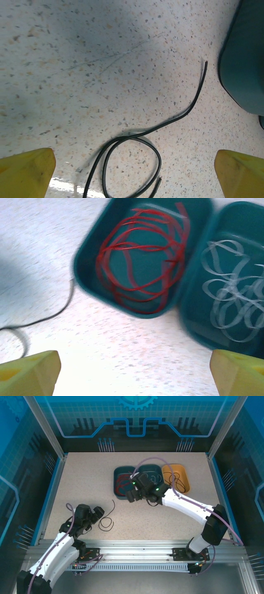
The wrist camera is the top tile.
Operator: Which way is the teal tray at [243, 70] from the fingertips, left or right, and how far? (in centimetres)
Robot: 13.2 centimetres to the right to line up with the teal tray at [243, 70].
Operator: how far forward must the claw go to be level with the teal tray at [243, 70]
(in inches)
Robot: The teal tray at [243, 70] is 4.8 inches ahead.
